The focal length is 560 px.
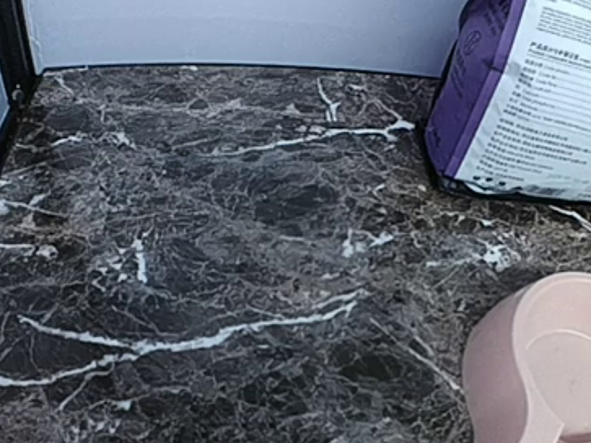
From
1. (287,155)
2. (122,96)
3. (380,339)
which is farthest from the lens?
(122,96)

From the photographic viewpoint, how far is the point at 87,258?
37.7cm

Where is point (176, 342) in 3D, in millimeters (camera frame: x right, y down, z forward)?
(-75, 75, 340)

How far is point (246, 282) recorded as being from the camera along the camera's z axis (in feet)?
1.232

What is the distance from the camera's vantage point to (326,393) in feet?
1.070

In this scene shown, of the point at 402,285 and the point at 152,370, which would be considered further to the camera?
the point at 402,285

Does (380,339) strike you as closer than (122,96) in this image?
Yes

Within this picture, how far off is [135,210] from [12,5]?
10.58 inches

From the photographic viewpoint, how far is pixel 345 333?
0.356 metres

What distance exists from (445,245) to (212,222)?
0.176 metres

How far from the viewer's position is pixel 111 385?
0.315 m

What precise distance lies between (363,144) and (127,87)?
231 millimetres

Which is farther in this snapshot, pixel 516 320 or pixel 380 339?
pixel 380 339

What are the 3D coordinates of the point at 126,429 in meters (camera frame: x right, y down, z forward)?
(-0.099, 0.117, 0.297)

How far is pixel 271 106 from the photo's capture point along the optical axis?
1.673ft

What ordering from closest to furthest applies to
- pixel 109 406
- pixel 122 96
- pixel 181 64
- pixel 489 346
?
pixel 109 406, pixel 489 346, pixel 122 96, pixel 181 64

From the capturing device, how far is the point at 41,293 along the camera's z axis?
1.155 feet

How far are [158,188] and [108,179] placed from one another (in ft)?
0.142

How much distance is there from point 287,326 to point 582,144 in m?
0.256

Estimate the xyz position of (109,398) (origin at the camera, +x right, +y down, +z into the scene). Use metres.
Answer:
(-0.112, 0.102, 0.309)

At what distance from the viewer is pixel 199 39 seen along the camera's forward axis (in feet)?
1.840

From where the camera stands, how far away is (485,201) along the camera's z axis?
1.502ft

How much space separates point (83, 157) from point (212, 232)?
0.455 feet
